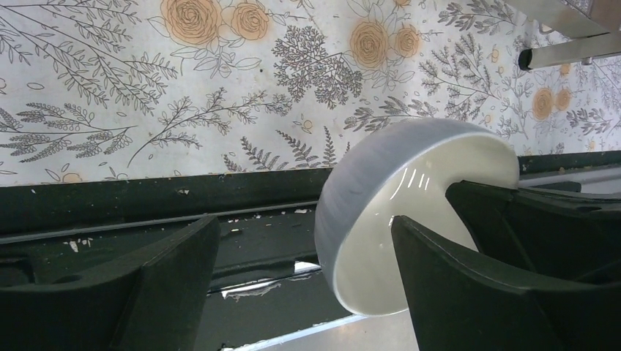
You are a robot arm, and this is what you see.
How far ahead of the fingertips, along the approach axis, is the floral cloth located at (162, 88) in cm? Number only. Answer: 10.8
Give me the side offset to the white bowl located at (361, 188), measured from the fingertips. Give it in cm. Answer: right by 2.3
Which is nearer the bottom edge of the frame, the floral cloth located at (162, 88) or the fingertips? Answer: the fingertips
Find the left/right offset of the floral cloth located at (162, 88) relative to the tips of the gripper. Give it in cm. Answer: left by 10.2
